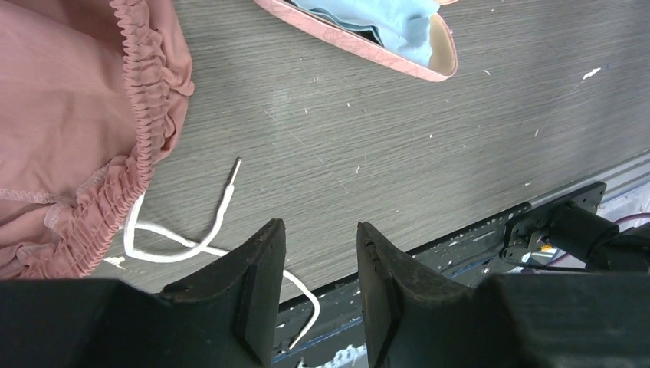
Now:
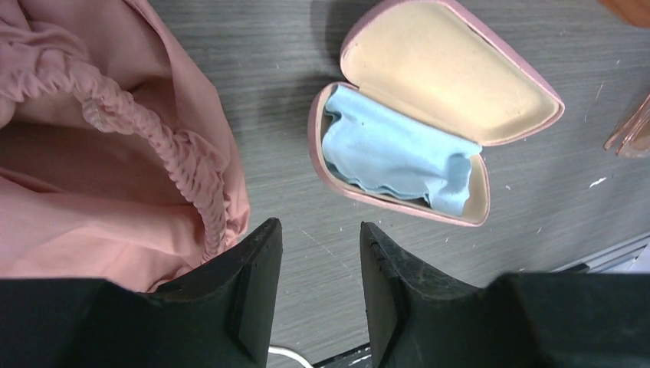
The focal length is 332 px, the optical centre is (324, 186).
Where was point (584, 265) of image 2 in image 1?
[601, 183]
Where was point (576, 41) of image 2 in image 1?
out of view
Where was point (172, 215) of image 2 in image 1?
[96, 40]
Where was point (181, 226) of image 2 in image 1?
[108, 56]
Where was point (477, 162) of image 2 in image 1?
[437, 22]
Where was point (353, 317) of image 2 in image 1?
[345, 229]
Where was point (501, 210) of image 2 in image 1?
[486, 101]
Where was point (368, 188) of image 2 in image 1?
[303, 8]
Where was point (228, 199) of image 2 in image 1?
[158, 33]
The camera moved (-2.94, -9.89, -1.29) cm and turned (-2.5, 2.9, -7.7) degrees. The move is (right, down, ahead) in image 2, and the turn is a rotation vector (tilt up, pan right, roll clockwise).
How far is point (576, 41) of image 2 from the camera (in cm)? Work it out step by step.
Match in image 1: out of view, so can't triangulate
Depth ≈ 24.9 cm
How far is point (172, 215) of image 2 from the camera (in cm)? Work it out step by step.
Match in image 1: (96, 40)
Lens distortion: small
With the camera's turn undone = (96, 40) rotated by (2.5, -2.9, 7.7) degrees = (89, -16)
Shift in y = -16 - 215 = -231 px
Pixels from centre = -16 - 186 = -202 px
Depth = (focal length · move down - pixels from centre · move ahead) / shift = (332 · (-9.89) - (-202) · (-1.29)) / (-231) = (-3283.48 - 260.58) / (-231) = -3544.06 / (-231) = 15.3 cm
